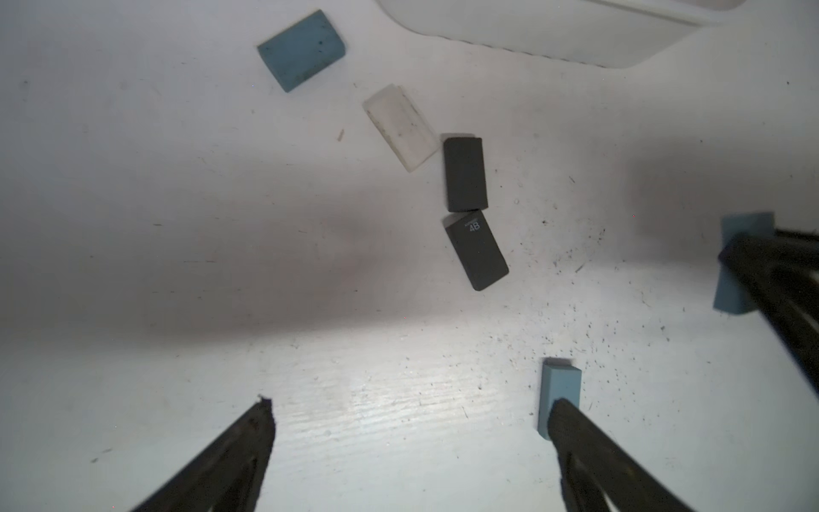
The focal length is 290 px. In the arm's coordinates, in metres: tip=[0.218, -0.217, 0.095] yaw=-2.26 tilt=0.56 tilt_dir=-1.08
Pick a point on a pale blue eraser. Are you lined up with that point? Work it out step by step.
Pale blue eraser: pixel (561, 381)
Spot straight below the gripper: (376, 344)
Gap right in the image ≈ 0.123 m
Gap up in the image ≈ -0.028 m
Image right, in the arm's axes = (cos(yaw), sin(yaw)) = (cos(-2.26), sin(-2.26)) = (-0.636, -0.772)
Image up, in the arm's axes = (-sin(yaw), cos(yaw)) = (0.772, -0.636)
Move = gap right × image right + gap up × image up = 0.123 × (-0.636, -0.772) + (-0.028) × (0.772, -0.636) = (-0.100, -0.077) m
New position = tip + move = (0.218, -0.217) + (-0.100, -0.077) = (0.118, -0.294) m
Distance to move = √((-0.100)² + (-0.077)²) = 0.126 m
Lined up (within 0.02 m)? 0.126 ≥ 0.02, so no
